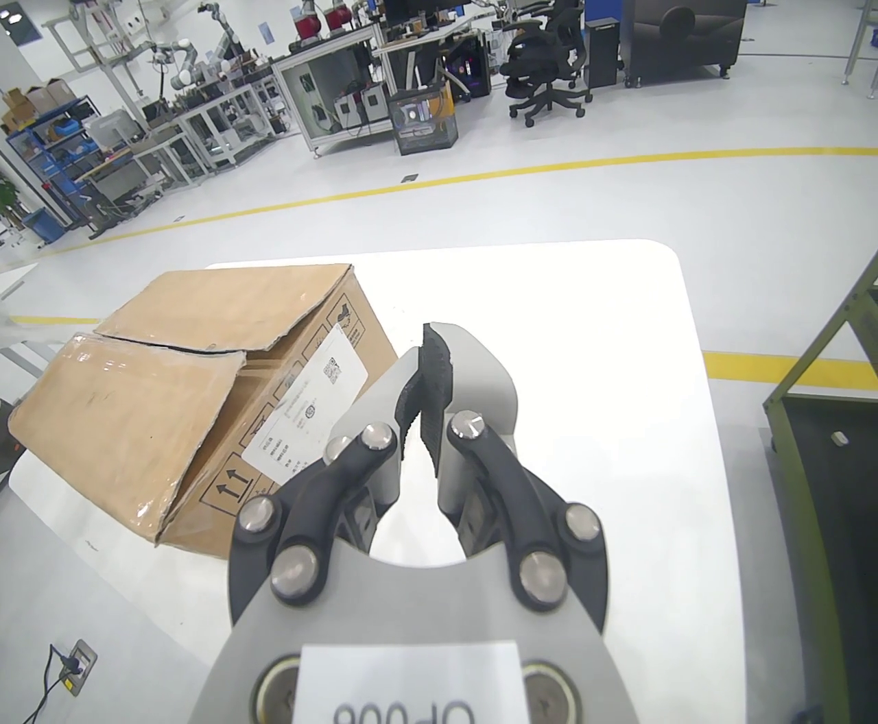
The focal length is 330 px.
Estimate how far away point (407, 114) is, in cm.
244.7
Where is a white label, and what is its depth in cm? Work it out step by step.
Location: (293, 436)
Opposite edges: (266, 475), (355, 351)
Size in pixels = sqrt((355 - 266)^2 + (475 - 351)^2) = 153 px
True size ≈ 12.3 cm
Depth = focal length * true size / size in pixels = 330 * 12.3 / 153 = 26.5 cm
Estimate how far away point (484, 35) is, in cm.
297.9
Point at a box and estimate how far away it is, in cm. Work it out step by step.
Location: (147, 411)
Opposite edges: (101, 507), (307, 266)
Size in pixels = sqrt((307 - 101)^2 + (507 - 266)^2) = 317 px
True size ≈ 23.2 cm
Depth = focal length * true size / size in pixels = 330 * 23.2 / 317 = 24.2 cm
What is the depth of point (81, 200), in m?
3.775
